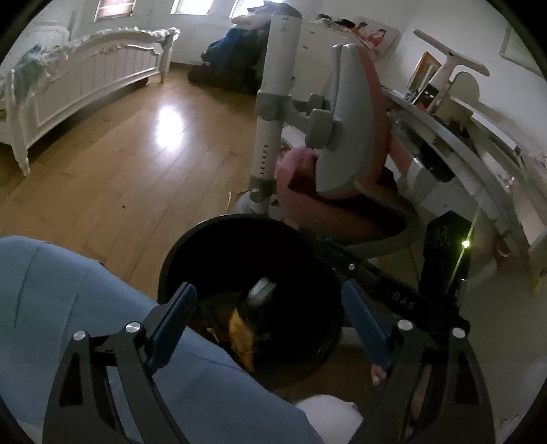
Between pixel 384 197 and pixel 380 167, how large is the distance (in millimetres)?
71

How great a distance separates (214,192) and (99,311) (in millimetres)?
957

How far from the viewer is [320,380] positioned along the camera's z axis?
0.621 meters

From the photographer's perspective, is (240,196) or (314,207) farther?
(240,196)

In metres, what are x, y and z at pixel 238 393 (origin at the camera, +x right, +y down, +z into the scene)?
(-0.020, 0.109, 0.107)

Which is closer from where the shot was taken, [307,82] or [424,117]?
[424,117]

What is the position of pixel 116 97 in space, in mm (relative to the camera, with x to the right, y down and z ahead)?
(-1430, -1228, 1297)

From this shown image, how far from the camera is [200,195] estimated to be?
0.973m

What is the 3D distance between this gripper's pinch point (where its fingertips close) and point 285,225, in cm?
24.2

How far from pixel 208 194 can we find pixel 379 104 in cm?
84.7

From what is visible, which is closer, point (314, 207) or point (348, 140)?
point (348, 140)

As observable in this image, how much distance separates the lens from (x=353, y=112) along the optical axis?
376 millimetres

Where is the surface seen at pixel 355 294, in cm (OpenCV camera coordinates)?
(4.3, 3.3, 9.6)

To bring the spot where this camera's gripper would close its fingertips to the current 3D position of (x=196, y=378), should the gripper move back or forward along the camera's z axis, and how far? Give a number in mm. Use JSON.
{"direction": "back", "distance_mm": 26}

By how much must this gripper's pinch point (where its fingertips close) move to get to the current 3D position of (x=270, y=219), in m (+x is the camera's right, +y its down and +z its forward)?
(0.003, -0.050, 0.235)

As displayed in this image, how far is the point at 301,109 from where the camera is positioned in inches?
18.78

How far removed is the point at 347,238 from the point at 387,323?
48.7cm

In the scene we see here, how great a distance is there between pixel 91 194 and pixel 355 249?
1105mm

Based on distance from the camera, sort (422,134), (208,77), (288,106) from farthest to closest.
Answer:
(208,77)
(288,106)
(422,134)

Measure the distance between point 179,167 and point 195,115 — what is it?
718mm

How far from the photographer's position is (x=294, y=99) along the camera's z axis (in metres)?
0.488

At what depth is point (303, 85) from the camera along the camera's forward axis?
174.5cm

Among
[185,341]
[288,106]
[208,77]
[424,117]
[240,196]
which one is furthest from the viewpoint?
[208,77]

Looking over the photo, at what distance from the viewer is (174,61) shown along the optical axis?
2.199m

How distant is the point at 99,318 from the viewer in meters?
0.100

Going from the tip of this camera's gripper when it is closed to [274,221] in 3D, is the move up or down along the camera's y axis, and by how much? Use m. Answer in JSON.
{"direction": "up", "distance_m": 0.047}

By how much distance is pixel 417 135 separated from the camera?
0.972ft
